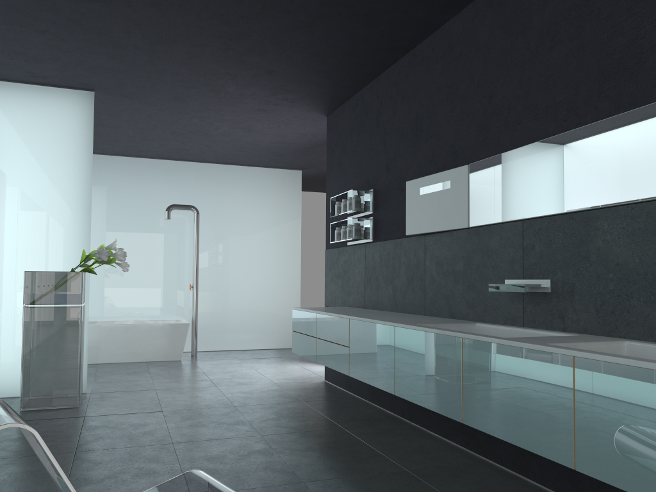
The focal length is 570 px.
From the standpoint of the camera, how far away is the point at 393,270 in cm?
607

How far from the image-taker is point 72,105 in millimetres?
7059

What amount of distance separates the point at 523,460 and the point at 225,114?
6.10m

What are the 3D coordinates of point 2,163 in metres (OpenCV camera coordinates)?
(-3.88, -1.14, 6.77)

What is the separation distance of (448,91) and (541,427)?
10.8 feet

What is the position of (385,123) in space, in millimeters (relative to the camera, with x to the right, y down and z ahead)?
(645, -1511, 6386)

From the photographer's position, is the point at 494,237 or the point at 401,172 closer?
the point at 494,237

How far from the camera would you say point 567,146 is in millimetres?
3716

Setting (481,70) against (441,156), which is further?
(441,156)

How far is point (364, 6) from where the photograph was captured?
194 inches

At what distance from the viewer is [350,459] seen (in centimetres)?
448

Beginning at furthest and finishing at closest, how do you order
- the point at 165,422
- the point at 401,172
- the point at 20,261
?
the point at 20,261, the point at 401,172, the point at 165,422

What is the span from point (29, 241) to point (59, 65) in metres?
2.10

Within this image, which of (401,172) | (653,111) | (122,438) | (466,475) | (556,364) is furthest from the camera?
(401,172)

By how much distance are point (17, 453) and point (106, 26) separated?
3859 mm

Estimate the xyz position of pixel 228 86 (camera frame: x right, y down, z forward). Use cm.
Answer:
(-122, -211, 696)

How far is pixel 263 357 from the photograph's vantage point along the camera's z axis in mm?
10432

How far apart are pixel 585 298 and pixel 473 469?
1.60m

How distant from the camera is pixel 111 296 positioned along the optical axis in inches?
422

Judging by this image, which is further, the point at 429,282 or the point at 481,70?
the point at 429,282

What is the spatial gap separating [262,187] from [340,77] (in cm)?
541

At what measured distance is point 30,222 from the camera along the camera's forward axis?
22.5ft

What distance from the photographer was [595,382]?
256 centimetres
